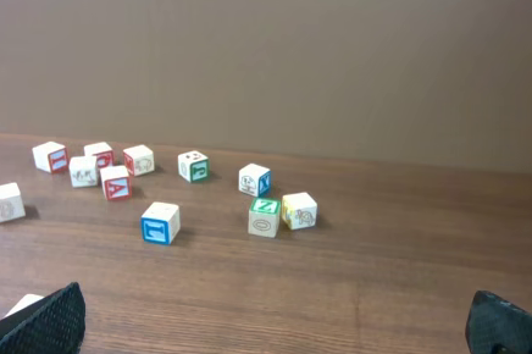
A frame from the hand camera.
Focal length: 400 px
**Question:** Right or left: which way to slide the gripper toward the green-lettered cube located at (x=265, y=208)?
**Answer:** Left

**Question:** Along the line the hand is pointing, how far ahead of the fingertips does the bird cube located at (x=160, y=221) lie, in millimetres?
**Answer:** ~271 mm

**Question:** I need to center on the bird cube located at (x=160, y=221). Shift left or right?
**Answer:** Left

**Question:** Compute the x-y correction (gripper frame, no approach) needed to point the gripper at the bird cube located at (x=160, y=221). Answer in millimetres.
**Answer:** 121 mm left / 149 mm down

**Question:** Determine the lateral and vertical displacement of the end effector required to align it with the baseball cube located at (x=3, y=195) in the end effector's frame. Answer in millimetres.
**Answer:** 297 mm left / 135 mm down

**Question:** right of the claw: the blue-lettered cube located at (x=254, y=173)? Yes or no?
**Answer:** No

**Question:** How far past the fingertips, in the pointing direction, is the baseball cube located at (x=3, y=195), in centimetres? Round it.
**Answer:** ~30 cm

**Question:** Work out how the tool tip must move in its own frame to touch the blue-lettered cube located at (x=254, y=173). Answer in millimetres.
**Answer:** 31 mm left / 150 mm down / 385 mm forward

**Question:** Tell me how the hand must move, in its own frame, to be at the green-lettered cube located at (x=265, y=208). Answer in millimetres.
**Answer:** 15 mm left / 152 mm down / 303 mm forward

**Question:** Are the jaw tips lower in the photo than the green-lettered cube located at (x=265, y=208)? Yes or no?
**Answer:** Yes

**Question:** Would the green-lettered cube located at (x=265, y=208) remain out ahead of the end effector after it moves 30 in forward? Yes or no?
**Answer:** No

